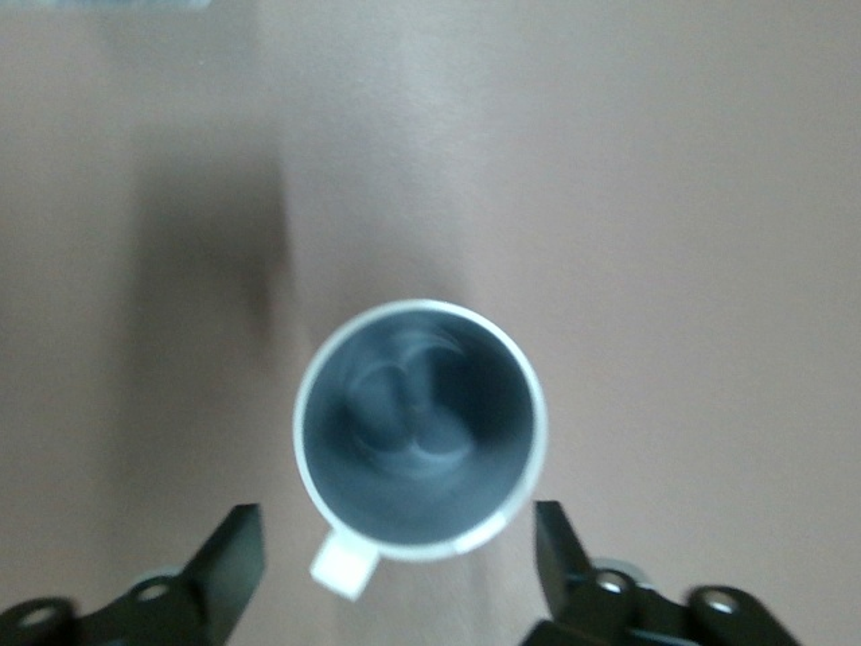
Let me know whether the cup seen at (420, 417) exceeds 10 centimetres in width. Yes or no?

No.

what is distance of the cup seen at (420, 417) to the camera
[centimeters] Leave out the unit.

25

